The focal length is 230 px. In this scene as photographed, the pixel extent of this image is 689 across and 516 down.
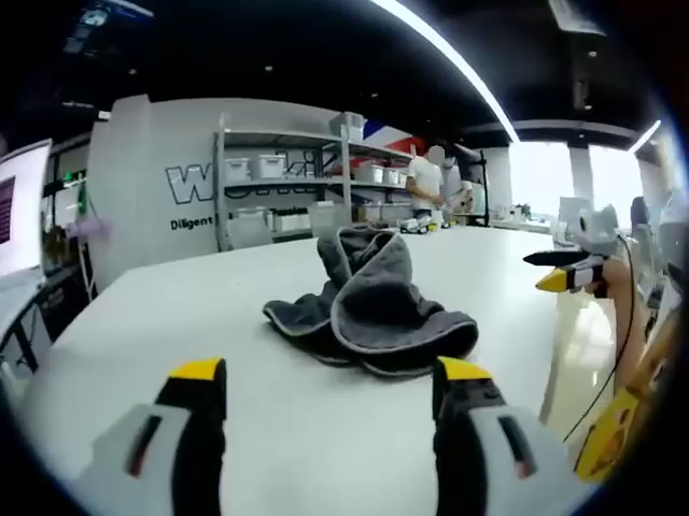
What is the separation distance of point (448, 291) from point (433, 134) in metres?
5.735

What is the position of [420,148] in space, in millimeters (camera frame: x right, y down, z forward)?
(1944, -2598, 4696)

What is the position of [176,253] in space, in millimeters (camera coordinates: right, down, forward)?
(-1892, -54, 2136)

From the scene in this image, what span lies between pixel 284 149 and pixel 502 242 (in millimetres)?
2797

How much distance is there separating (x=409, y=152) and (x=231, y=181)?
397.8 centimetres

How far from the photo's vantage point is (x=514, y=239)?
0.968 m

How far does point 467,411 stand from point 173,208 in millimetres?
2850

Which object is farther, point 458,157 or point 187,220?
point 187,220

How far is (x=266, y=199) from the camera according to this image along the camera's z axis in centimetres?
276.2

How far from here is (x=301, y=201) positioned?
3.080 meters

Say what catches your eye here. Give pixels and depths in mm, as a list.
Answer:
- white table [162,323]: 308 mm
- dark grey towel [368,306]: 265 mm

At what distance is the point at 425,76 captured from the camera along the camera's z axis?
243.7 cm

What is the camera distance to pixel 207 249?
238.1 centimetres

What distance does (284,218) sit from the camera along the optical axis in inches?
94.89

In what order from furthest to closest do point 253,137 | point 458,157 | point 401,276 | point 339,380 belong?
point 253,137 → point 458,157 → point 401,276 → point 339,380

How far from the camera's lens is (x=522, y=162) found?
400.3 cm

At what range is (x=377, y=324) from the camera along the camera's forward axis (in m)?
0.264

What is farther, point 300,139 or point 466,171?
point 300,139
